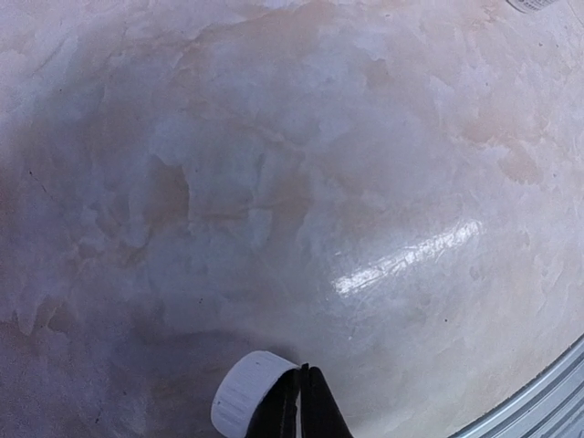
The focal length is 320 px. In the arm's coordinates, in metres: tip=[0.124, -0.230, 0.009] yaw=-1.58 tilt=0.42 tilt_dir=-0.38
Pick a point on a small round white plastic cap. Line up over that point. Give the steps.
Small round white plastic cap: pixel (256, 373)
Spot straight below the gripper: (294, 369)
Error right in the picture ≈ -0.012 m
Error up in the picture ≈ 0.009 m
Picture right, in the arm's axes = (cos(yaw), sin(yaw)) = (cos(-1.58), sin(-1.58)) = (-0.009, -1.000)
Picture up, in the arm's axes = (-sin(yaw), cos(yaw)) = (1.000, -0.009)
Move = error right · picture right + error up · picture up = -0.012 · (-0.009, -1.000) + 0.009 · (1.000, -0.009) = (0.009, 0.012) m
Goal = tip + move = (0.124, -0.230) + (0.009, 0.012) = (0.133, -0.218) m
Distance to move = √(0.009² + 0.012²) = 0.015 m
Already lined up (within 0.02 m)? 0.015 < 0.02, so yes
